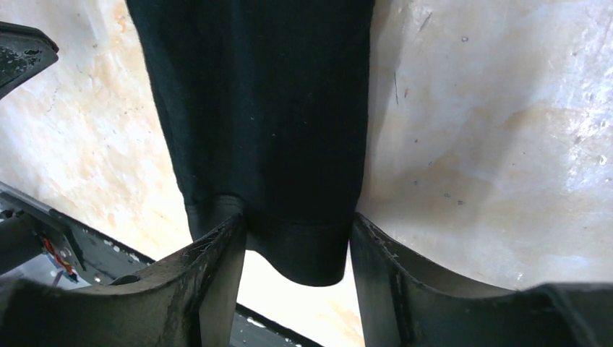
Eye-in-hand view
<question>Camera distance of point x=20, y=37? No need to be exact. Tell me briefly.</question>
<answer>About 15 cm.</answer>
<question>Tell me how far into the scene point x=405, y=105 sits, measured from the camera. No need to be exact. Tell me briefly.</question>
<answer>It's 11 cm away.</answer>
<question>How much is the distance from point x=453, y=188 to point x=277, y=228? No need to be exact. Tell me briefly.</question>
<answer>Roughly 8 cm.</answer>
